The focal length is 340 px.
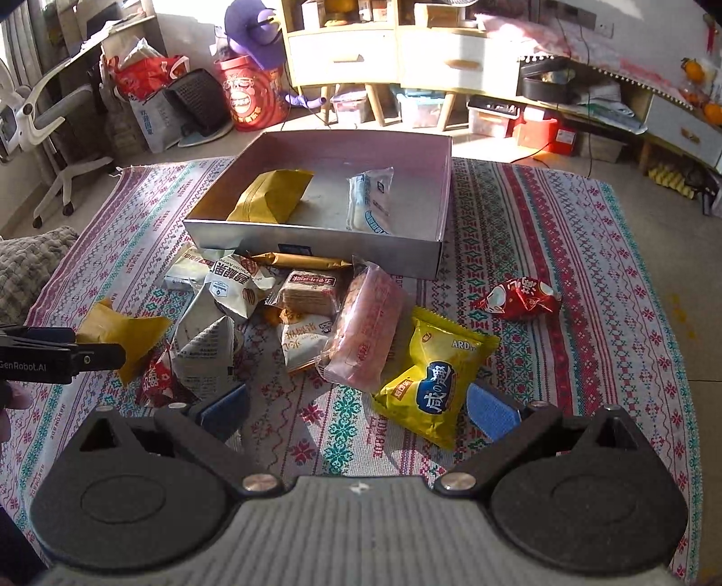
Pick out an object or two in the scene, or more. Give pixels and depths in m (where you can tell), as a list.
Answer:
- red packet [518, 297]: 0.229 m
- pink packet [368, 328]: 0.215 m
- office chair [40, 121]
- wafer pack [309, 293]: 0.240 m
- clear white-blue packet [370, 203]
- blue label [432, 383]: 0.191 m

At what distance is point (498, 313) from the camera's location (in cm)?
24.7

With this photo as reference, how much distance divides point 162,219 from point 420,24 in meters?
0.946

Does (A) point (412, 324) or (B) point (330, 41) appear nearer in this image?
(A) point (412, 324)

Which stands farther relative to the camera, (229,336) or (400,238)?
(400,238)

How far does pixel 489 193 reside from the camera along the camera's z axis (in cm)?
34.4

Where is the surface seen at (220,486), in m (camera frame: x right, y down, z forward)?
(-0.025, 0.033, 0.052)

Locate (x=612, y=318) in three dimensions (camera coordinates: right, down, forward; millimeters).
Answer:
(228, 10, 237)

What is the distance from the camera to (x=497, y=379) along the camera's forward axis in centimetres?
21.6

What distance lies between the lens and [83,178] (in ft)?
4.018

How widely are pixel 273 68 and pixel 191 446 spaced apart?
1.365 metres

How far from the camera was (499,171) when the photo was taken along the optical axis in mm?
374

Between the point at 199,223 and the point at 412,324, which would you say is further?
the point at 199,223

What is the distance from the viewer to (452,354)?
202mm

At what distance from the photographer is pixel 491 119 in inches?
38.46

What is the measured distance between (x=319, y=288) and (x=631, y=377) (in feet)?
0.863

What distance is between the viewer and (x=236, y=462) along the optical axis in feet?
0.202

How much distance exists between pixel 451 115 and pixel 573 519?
4.171 feet
